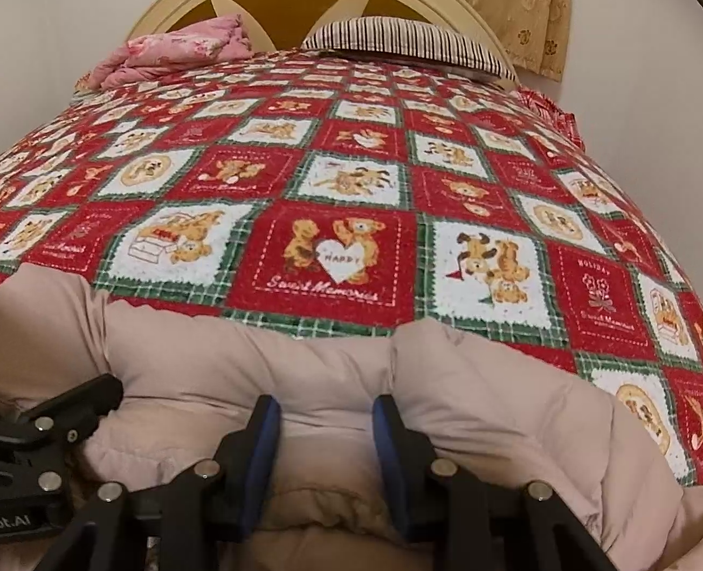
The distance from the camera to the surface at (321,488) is 8.7 centimetres.
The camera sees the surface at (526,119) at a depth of 53.3 centimetres.
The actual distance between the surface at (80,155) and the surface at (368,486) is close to 46.7 centimetres.
